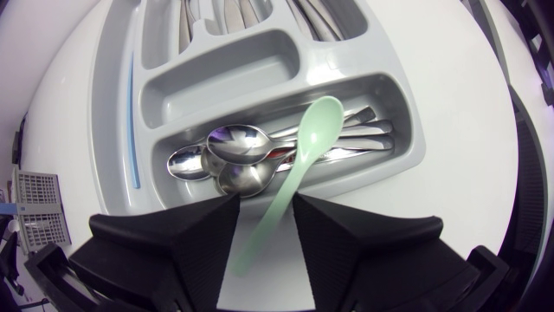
Seen from the camera, the point at (402, 83) lies at a depth of 107 mm.
A straight line from the drawer tray near (108, 104) to the pale green spoon near (299, 151) would be 215 mm long.
Of the two, the point at (213, 8) and the point at (307, 41), the one nearest the camera is the point at (307, 41).
The range from the camera to the pale green spoon near (299, 151) is 153 mm.
